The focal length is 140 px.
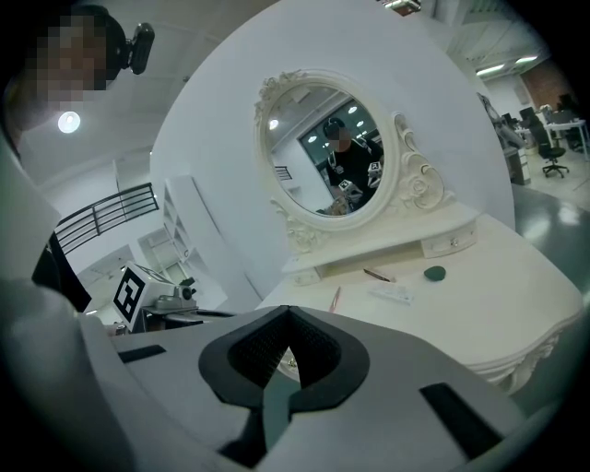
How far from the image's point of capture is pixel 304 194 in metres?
0.601

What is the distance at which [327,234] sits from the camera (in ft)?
1.932

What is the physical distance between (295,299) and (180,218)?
1.035 meters

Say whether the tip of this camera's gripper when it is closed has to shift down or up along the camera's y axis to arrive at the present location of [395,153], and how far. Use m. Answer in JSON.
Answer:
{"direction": "up", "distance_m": 0.311}

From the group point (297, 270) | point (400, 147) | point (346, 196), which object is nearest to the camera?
point (400, 147)

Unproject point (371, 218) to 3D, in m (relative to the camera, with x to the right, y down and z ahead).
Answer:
(0.283, -0.065, 0.460)

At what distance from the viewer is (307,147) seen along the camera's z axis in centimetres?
51.0

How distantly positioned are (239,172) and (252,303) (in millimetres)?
1047

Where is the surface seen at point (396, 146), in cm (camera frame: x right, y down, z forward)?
(31.8, -27.9, 32.5)

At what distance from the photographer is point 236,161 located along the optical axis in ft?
2.451

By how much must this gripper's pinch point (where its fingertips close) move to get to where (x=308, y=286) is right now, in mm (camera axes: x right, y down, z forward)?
(72, 159, 472)

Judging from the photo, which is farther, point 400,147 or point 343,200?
point 343,200

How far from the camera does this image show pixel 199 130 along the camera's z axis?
809 millimetres

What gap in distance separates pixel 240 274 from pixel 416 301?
45.88 inches

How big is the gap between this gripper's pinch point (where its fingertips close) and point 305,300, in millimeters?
431

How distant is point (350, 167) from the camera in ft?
1.510

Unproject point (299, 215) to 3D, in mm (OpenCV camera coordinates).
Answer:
(26, -97, 615)

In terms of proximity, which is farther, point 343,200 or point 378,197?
point 343,200

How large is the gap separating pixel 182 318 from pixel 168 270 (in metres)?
4.412

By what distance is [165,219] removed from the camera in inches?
50.56

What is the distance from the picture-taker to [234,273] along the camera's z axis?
3.591ft

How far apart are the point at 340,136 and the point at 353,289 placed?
1.740 ft

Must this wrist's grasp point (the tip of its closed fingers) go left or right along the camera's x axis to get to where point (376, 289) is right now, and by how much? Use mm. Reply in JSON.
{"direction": "right", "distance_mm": 241}

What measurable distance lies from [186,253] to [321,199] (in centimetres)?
140.2

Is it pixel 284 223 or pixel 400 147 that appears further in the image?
pixel 284 223

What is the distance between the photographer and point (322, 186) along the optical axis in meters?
0.550

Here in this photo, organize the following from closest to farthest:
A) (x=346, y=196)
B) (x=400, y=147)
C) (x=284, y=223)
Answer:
(x=400, y=147) → (x=346, y=196) → (x=284, y=223)
